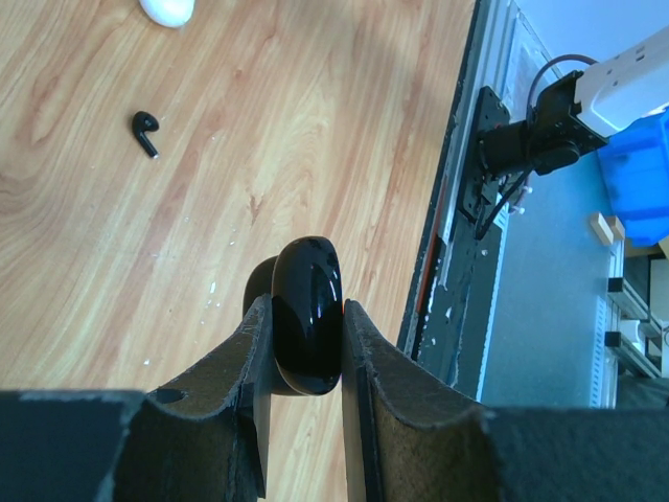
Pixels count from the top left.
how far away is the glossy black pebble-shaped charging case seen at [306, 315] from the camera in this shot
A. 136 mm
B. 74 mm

A

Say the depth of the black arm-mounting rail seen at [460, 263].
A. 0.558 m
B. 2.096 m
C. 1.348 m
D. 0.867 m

A

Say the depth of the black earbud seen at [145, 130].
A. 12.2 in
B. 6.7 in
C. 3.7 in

A

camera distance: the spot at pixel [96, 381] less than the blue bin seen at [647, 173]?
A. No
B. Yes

B

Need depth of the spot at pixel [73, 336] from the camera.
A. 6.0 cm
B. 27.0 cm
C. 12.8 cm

B

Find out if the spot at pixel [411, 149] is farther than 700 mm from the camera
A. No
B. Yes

A

